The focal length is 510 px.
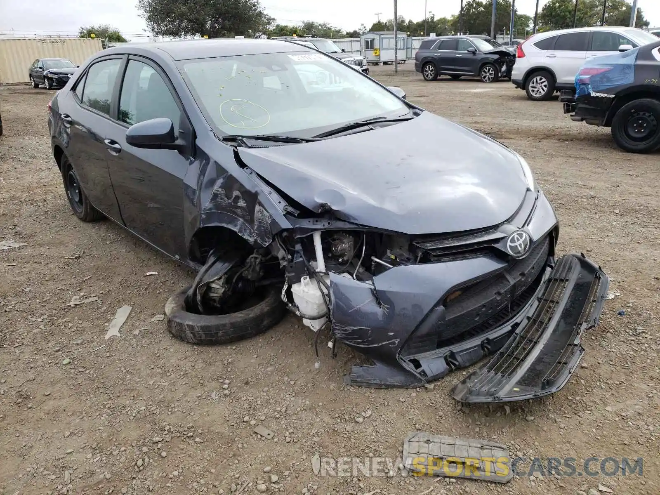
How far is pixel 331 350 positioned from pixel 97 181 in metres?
2.59

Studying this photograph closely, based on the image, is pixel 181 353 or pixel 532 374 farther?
pixel 181 353

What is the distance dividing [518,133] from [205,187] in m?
7.20

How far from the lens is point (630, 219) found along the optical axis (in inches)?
182

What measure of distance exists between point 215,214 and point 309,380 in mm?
1049

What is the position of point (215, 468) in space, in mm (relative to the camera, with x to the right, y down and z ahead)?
(-493, 951, 2191)

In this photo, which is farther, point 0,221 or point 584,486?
point 0,221

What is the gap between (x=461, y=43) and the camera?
18.4m

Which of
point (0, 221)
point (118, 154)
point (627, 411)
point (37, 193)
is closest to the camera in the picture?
point (627, 411)

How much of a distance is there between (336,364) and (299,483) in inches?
30.8

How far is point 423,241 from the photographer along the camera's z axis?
7.77 ft

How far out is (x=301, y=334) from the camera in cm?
308

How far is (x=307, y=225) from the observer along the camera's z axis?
2.44 m

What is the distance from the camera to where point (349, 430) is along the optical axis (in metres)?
2.34

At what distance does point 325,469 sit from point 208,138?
1.87m

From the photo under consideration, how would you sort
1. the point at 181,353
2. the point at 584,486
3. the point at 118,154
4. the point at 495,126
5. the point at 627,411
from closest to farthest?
1. the point at 584,486
2. the point at 627,411
3. the point at 181,353
4. the point at 118,154
5. the point at 495,126

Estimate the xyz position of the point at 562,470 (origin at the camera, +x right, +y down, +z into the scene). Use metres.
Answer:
(0.94, 0.90, 2.06)

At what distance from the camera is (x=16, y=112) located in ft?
47.1

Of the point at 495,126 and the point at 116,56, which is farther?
the point at 495,126

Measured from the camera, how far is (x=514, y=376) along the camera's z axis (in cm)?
227

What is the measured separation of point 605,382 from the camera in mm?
2535

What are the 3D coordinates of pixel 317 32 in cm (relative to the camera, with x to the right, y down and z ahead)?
(-193, -3293, 7825)

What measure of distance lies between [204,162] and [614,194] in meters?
4.40
